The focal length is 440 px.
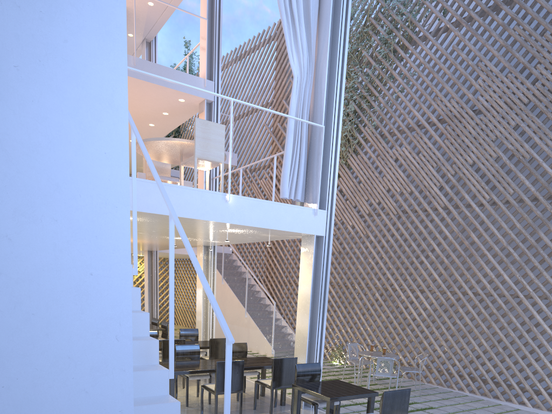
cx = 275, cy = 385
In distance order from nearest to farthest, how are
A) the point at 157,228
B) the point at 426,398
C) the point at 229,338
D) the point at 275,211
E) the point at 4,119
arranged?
1. the point at 4,119
2. the point at 229,338
3. the point at 275,211
4. the point at 157,228
5. the point at 426,398

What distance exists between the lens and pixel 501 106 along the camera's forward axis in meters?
3.67

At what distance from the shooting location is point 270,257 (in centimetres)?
630

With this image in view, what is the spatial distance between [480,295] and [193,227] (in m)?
2.67

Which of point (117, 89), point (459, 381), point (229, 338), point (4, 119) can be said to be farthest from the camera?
point (459, 381)

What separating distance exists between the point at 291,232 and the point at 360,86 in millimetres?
2912

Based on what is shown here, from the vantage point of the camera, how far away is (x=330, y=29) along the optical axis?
280 centimetres

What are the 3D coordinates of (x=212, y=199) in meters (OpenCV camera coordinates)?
(-0.37, -1.07, 2.56)

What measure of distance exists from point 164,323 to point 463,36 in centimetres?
384

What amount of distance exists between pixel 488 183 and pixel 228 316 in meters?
3.47

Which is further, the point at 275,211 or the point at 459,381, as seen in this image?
the point at 459,381

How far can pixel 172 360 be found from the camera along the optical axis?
5.26 ft

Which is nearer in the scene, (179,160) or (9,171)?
(9,171)

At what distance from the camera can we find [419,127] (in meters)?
4.31

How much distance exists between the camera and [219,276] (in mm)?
6212

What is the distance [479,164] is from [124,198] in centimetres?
417

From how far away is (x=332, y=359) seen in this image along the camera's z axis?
207 inches

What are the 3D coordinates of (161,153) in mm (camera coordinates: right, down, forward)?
(-781, -1586, 3039)

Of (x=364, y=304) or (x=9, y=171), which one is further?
(x=364, y=304)

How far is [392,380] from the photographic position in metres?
4.49

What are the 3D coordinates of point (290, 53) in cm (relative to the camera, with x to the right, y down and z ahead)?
(9, -206, 275)

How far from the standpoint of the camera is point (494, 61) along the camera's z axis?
16.0ft

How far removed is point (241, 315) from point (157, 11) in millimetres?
3445
